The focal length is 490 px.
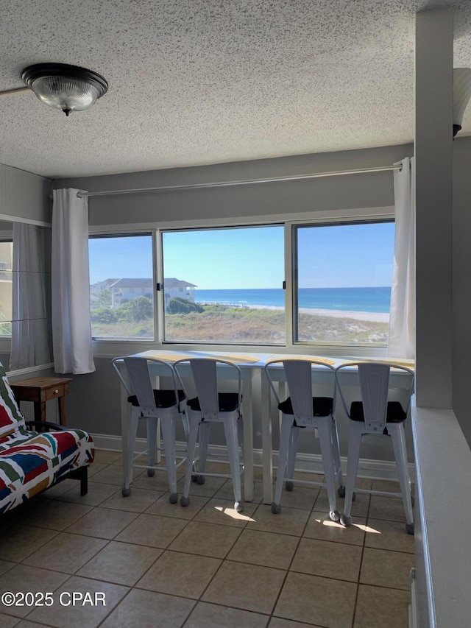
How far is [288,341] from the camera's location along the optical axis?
4.03m

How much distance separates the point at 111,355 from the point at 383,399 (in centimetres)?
258

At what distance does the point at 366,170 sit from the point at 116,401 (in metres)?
2.91

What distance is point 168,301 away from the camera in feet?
14.6

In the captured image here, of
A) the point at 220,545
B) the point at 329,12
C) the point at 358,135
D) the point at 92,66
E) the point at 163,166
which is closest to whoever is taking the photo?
the point at 329,12

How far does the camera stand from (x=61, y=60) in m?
2.22

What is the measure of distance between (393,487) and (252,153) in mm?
2735

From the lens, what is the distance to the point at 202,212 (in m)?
4.19

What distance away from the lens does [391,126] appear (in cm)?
322

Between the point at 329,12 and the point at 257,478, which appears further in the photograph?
the point at 257,478

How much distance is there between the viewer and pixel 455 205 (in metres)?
3.49

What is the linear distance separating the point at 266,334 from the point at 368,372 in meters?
1.35

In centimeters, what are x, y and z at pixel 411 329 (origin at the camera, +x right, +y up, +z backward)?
(125, -11, -347)

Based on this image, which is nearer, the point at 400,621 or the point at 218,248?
the point at 400,621

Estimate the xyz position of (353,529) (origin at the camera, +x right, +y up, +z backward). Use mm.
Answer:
(716, -1307, -2955)

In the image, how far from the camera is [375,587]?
237 centimetres

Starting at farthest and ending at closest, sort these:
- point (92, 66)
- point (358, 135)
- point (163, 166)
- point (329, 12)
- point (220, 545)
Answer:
point (163, 166) → point (358, 135) → point (220, 545) → point (92, 66) → point (329, 12)

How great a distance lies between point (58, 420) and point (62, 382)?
2.49 ft

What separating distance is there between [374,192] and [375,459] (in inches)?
81.0

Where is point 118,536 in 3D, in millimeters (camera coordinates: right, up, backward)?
(-700, -1325, -2906)

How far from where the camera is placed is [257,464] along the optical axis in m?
4.07

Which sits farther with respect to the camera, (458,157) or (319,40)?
(458,157)

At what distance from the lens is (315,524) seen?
3014 mm
